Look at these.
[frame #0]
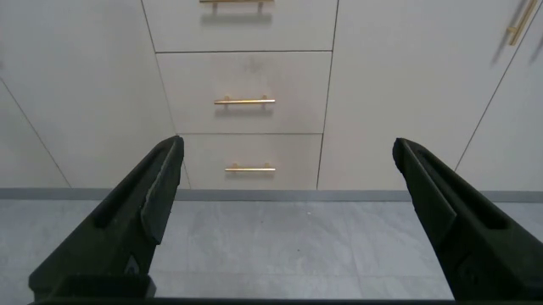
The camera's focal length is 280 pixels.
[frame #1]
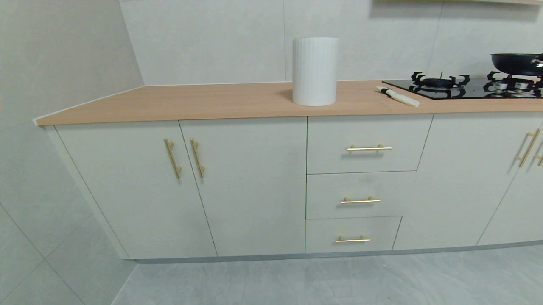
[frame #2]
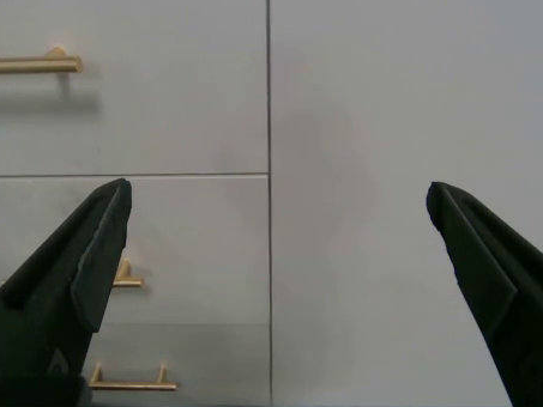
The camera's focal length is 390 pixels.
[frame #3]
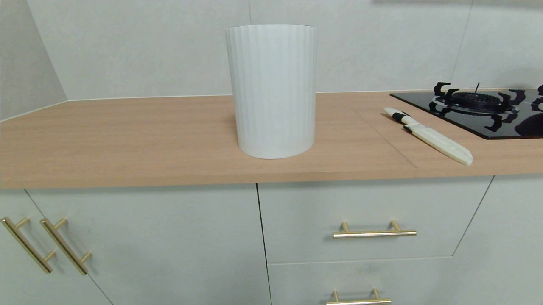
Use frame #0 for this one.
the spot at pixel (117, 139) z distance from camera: 31.6 inches.
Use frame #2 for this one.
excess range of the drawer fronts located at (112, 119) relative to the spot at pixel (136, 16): 1.9 inches.
